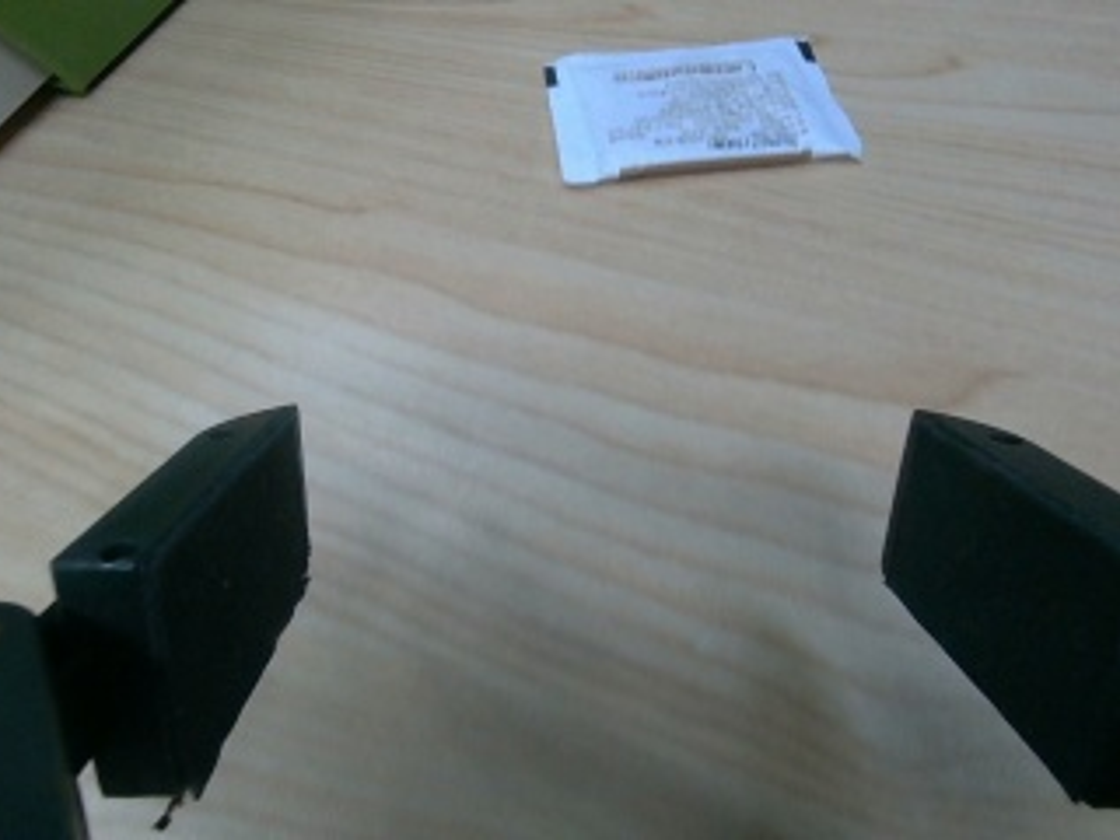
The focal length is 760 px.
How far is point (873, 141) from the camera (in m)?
0.175
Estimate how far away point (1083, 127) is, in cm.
17.4
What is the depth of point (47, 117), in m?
0.200
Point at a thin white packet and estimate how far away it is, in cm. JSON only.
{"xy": [719, 106], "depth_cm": 17.9}
